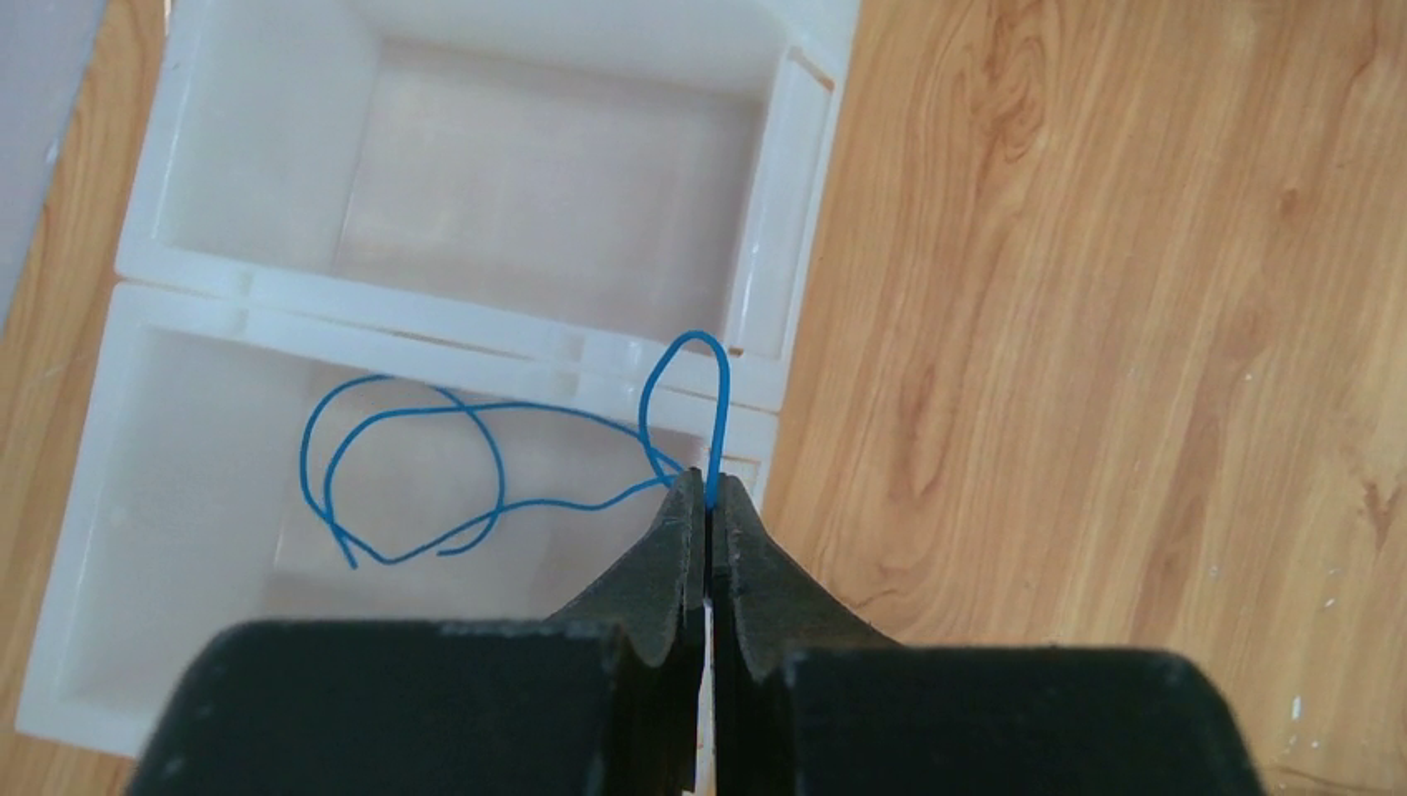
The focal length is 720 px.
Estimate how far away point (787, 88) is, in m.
0.216
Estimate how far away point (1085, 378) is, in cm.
25.3
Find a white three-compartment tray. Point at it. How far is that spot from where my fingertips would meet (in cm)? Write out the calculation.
Where the fingertips would meet: pixel (709, 488), depth ≈ 14.9 cm
White three-compartment tray: pixel (472, 191), depth ≈ 26.2 cm
Forward = object depth - fingertip depth = 26.2 - 14.9 = 11.3 cm
Right of the fingertips ≈ -8.8 cm
Down from the fingertips ≈ -9.5 cm
Total distance = sqrt(forward^2 + right^2 + down^2) = sqrt(11.3^2 + (-8.8)^2 + (-9.5)^2) = 17.2 cm
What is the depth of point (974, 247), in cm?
25.6
